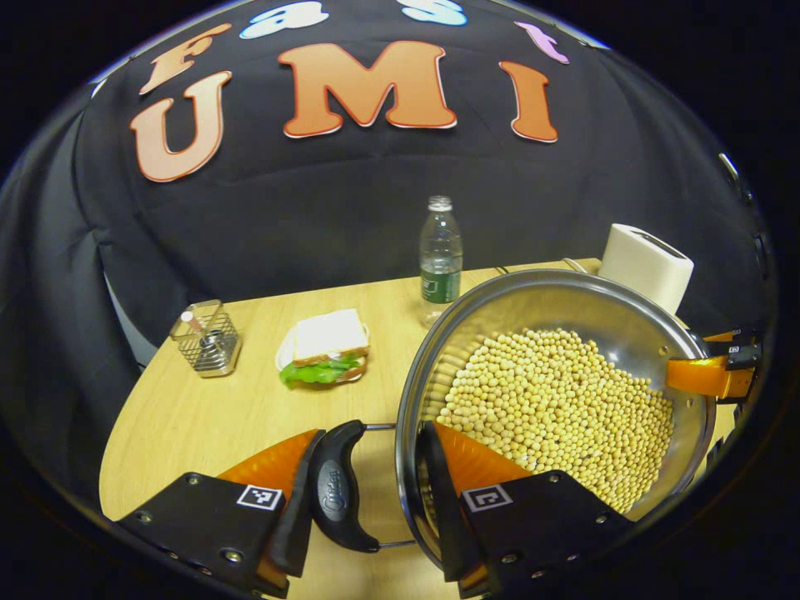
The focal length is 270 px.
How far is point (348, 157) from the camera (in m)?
0.44
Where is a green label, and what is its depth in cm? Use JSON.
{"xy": [440, 284], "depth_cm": 34.7}
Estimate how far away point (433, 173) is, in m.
0.47
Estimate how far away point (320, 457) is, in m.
0.10
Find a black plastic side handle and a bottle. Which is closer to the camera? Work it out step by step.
Black plastic side handle: pixel (332, 480), depth ≈ 8.2 cm
Bottle: pixel (440, 234), depth ≈ 32.0 cm
Depths: 8.2 < 32.0
Closer to the camera: black plastic side handle
